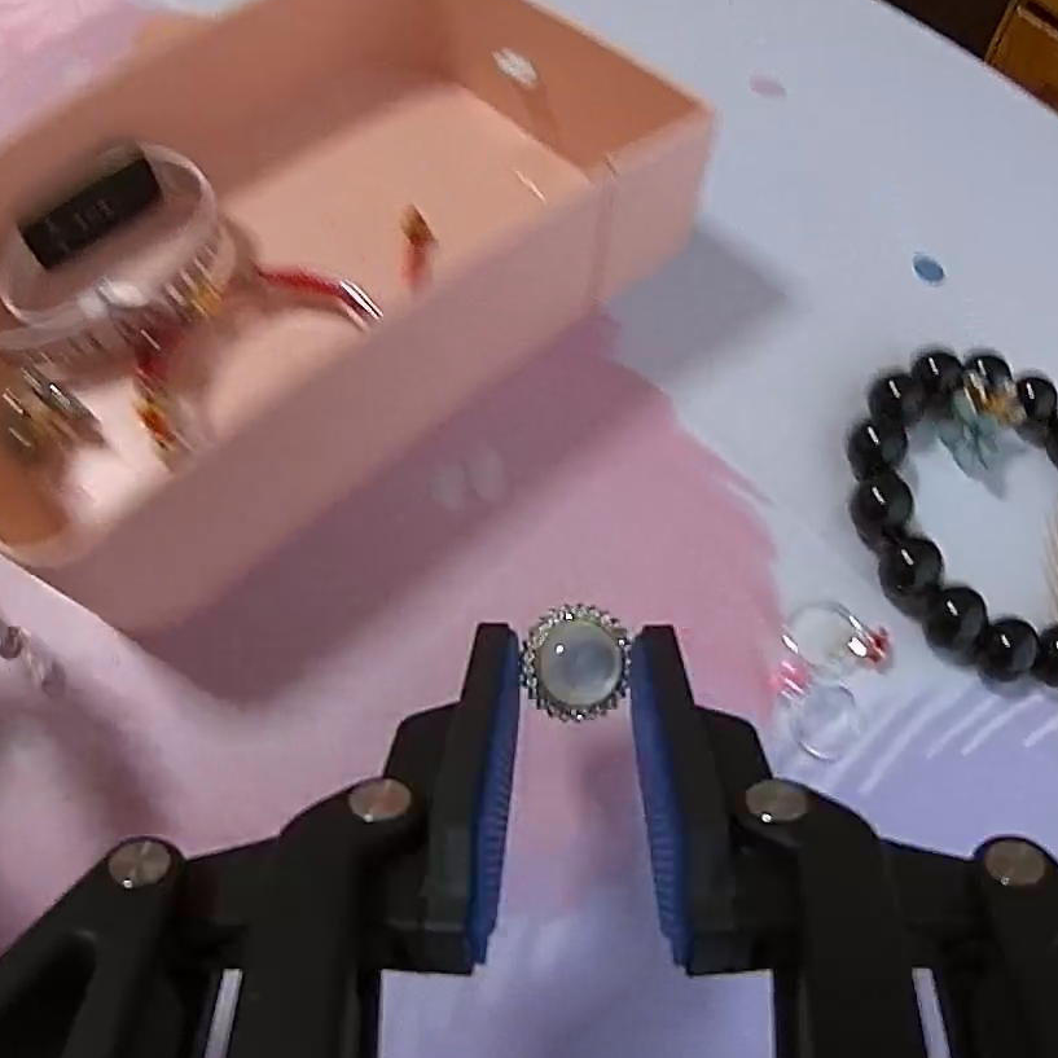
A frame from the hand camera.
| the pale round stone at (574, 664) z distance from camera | 13.4 centimeters. |
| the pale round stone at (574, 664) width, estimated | 1.6 centimeters. |
